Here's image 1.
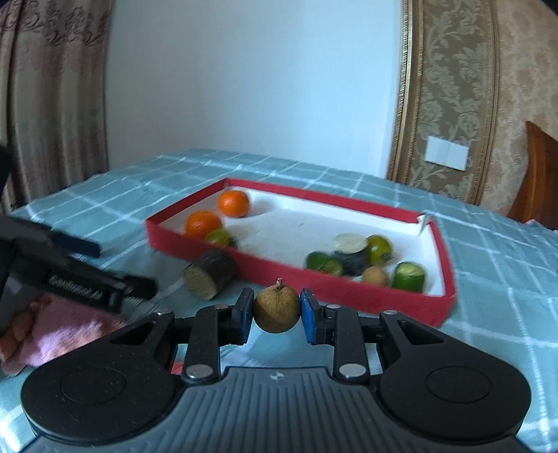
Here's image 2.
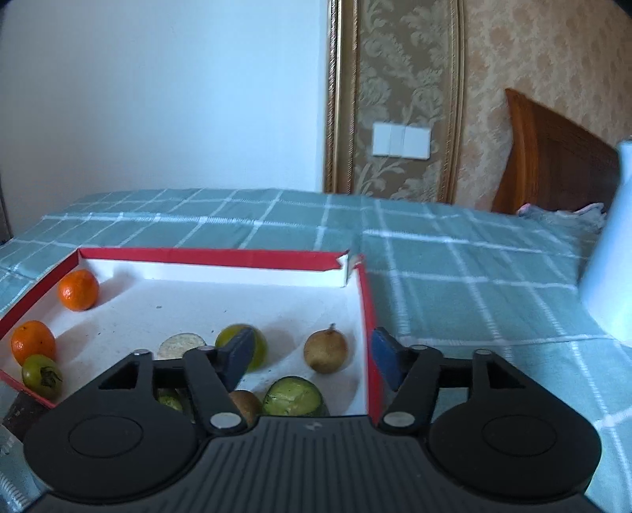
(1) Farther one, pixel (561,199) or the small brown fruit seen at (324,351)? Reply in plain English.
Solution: Looks like pixel (561,199).
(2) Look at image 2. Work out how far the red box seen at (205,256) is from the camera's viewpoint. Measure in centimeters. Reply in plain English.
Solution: 26.8 cm, roughly.
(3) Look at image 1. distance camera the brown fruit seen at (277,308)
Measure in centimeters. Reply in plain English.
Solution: The depth is 12.5 cm.
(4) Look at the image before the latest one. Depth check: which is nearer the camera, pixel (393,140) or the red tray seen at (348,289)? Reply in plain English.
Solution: the red tray seen at (348,289)
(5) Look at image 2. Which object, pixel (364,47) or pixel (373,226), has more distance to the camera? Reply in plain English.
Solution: Probably pixel (364,47).
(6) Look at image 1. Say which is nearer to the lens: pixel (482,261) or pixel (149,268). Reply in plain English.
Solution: Pixel (149,268), I think.
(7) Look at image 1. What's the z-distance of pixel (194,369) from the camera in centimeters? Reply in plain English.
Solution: The camera is 5.6 cm from pixel (194,369).
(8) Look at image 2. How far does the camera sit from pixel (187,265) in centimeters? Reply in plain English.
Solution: Pixel (187,265) sits about 26.9 cm away.
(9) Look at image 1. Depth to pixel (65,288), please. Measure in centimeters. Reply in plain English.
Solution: Looks like 10.7 cm.
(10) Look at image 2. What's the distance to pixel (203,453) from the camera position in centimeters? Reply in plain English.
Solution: I'd estimate 4.5 cm.
